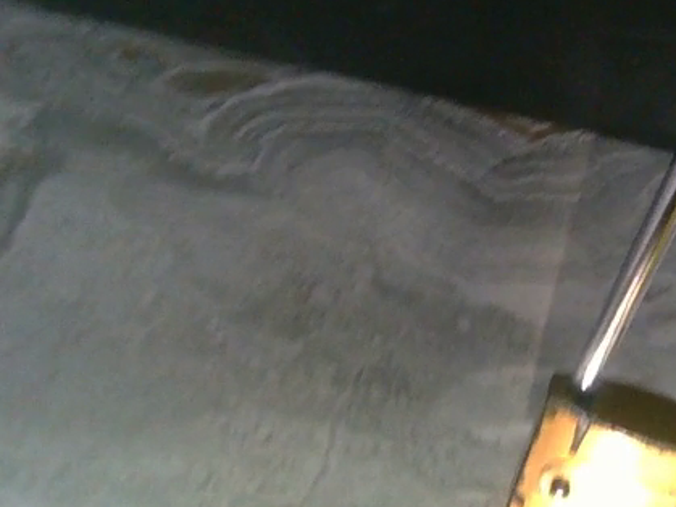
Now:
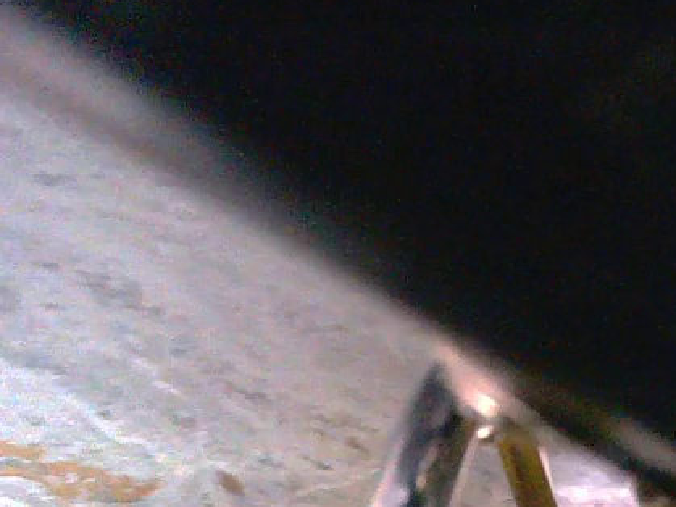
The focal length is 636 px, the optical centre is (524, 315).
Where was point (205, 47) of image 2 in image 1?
out of view
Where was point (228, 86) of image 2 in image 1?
out of view
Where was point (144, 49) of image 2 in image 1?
out of view
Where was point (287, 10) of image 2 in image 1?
out of view
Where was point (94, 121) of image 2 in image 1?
out of view
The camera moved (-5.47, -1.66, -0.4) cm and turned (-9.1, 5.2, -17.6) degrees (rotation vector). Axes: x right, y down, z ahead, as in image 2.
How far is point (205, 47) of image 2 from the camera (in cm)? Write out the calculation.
Match in image 1: out of view, so can't triangulate
Depth ≈ 8.3 cm
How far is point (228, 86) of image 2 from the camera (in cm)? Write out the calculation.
Match in image 1: out of view, so can't triangulate
Depth ≈ 8.5 cm
